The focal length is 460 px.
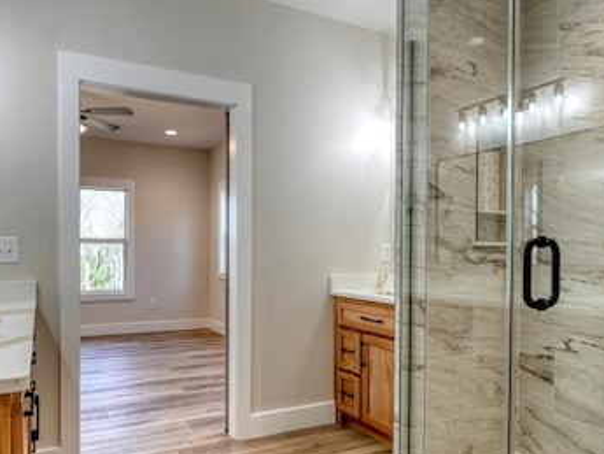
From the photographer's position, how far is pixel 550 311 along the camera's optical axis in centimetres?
236

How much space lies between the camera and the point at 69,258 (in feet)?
7.55

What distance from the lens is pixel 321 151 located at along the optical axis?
3.05m

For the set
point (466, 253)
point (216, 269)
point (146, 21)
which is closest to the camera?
point (466, 253)

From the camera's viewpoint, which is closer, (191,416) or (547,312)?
(547,312)

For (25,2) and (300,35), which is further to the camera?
(300,35)

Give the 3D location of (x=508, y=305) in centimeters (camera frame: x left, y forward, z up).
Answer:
(-76, 172, -30)

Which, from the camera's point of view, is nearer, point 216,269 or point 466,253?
point 466,253

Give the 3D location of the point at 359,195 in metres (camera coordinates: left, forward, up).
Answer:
(-0.39, 3.19, 0.20)

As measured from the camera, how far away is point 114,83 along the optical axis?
246 centimetres

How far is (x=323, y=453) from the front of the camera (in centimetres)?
251

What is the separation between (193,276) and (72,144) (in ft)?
14.5

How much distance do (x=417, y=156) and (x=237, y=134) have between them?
4.20 feet

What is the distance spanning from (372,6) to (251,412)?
260cm

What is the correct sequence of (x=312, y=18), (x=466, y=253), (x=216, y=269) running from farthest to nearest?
(x=216, y=269) > (x=312, y=18) > (x=466, y=253)

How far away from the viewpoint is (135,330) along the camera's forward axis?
20.0 ft

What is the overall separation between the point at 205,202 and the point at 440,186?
516 cm

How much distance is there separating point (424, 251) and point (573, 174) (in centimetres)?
99

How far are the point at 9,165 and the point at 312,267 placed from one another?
1.76 meters

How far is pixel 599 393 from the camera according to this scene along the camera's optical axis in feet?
7.07

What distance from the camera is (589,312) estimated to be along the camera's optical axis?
7.29 feet

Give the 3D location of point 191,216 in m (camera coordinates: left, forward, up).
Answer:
(1.59, 6.65, 0.12)

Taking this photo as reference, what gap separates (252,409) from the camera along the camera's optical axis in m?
2.72
